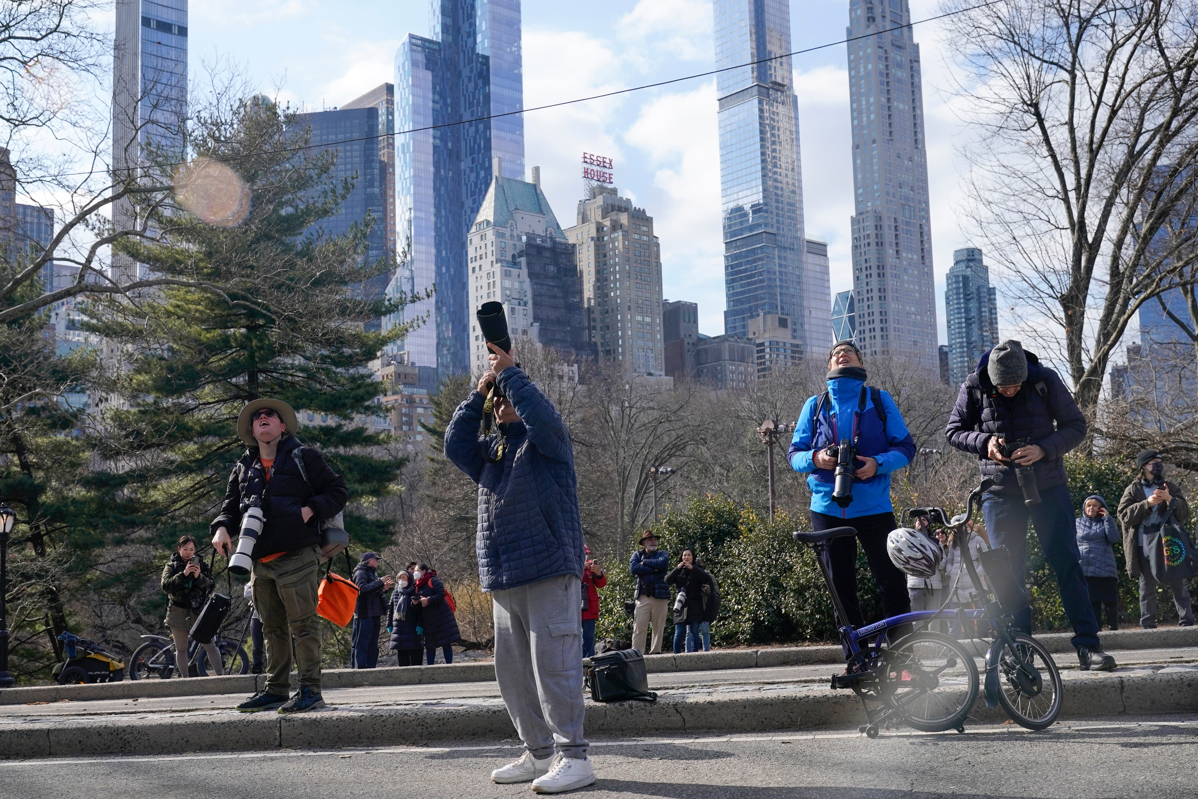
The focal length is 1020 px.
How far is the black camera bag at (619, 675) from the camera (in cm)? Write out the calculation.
Edges: (582, 659), (656, 697)
True size ≈ 45.6 cm
Apparent size = √((656 - 582)² + (697 - 659)²) = 83 px
Depth = focal length × true size / apparent size = 1020 × 45.6 / 83 = 560.4 cm
